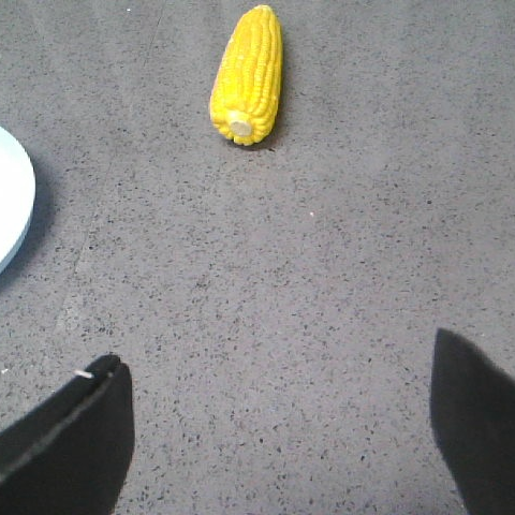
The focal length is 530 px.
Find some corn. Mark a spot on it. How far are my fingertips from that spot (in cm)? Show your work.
Where the fingertips would meet: pixel (288, 390), depth ≈ 11.7 cm
Corn: pixel (243, 104), depth ≈ 38.8 cm
Ahead = object depth - fingertip depth = 38.8 - 11.7 = 27.1 cm
Right of the fingertips ≈ -2.6 cm
Down from the fingertips ≈ -13.5 cm
Distance = √(ahead² + right² + down²) = √(27.1² + (-2.6)² + (-13.5)²) = 30.4 cm
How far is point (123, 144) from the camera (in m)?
0.425
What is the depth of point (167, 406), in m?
0.288
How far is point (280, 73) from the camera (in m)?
0.435
